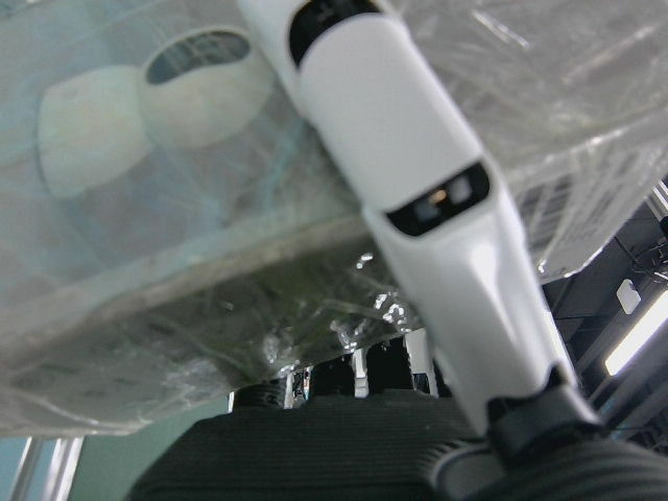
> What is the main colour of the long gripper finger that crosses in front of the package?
The gripper finger is mainly white.
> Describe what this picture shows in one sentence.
A robot gripper is up close to a box wrapped in clear plastic with a rounded device printed on it, in an indoor space with a lit ceiling lamp in the background.
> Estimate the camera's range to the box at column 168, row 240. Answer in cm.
13 centimetres.
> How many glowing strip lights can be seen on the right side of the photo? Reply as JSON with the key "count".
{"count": 1}
